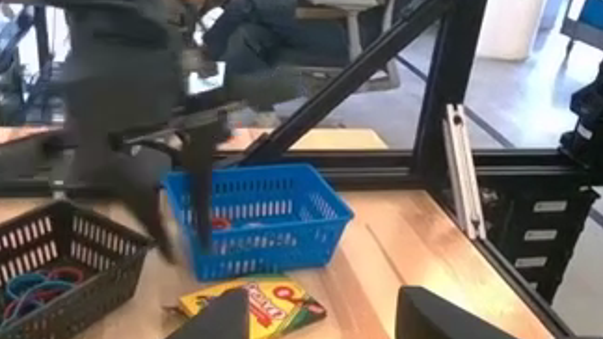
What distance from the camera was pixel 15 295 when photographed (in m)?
0.464

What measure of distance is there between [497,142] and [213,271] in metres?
2.744

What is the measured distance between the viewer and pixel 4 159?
1.084 ft

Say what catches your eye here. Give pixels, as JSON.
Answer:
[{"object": "black mesh tray", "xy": [21, 282]}]

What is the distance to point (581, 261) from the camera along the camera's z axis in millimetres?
2244

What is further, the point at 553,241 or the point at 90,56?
the point at 553,241

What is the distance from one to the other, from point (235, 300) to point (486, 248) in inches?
22.09

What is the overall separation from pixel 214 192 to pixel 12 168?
273 millimetres

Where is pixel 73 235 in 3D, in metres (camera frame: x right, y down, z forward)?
(-0.197, 0.057, 0.511)

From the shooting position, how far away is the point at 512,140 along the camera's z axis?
10.110 ft

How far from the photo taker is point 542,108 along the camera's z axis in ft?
11.723

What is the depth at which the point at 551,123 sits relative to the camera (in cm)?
336.2

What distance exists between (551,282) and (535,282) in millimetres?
25

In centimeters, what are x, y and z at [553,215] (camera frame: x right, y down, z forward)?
(32.0, 5.9, 77.7)

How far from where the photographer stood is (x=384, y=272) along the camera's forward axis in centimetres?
55.9

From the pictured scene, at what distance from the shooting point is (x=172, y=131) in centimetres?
34.1

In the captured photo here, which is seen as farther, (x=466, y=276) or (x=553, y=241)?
(x=553, y=241)

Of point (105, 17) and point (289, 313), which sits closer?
point (105, 17)
